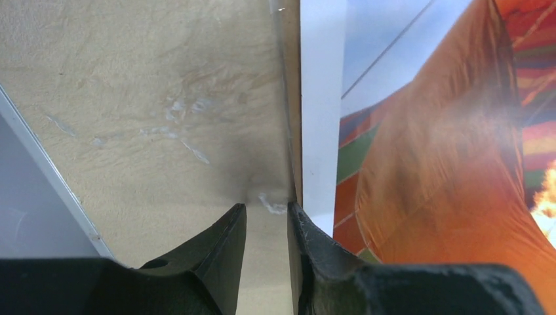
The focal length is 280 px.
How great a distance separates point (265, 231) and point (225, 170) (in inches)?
1.84

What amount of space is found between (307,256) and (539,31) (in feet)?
0.400

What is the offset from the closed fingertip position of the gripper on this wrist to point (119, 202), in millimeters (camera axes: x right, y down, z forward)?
(-82, -2, 6)

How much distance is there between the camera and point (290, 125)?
0.130m

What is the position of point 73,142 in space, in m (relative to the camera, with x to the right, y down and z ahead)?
(-0.101, -0.009, 0.135)

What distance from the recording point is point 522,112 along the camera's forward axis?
0.123 metres

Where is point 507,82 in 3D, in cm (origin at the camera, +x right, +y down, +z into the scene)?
(9.5, -3.3, 11.7)

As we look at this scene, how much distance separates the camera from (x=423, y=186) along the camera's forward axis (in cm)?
14.4

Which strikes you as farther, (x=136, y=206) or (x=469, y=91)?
(x=136, y=206)

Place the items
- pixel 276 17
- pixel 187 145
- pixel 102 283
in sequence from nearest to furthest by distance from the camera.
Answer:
pixel 102 283 < pixel 276 17 < pixel 187 145

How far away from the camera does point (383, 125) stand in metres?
0.128

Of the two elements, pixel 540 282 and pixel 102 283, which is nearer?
pixel 102 283

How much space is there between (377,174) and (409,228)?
43 millimetres

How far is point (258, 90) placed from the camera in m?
0.121

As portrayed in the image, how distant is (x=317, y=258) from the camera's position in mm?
76

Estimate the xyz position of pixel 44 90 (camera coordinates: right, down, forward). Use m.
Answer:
(-0.104, -0.030, 0.122)

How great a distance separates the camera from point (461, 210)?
15.1 centimetres

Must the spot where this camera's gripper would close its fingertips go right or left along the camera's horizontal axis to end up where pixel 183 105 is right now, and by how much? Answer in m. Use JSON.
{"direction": "left", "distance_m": 0.036}

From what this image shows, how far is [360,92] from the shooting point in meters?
0.120

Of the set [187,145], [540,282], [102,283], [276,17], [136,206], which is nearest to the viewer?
[102,283]

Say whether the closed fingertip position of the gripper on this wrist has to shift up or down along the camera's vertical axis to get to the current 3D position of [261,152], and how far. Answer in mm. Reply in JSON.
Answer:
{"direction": "up", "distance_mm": 29}

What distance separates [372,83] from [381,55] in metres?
0.011

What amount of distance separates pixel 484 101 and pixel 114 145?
0.562 ft

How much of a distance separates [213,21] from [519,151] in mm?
150

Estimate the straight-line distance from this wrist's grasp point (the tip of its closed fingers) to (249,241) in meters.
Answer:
0.035

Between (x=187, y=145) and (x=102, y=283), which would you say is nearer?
(x=102, y=283)

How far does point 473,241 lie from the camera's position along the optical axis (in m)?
0.162
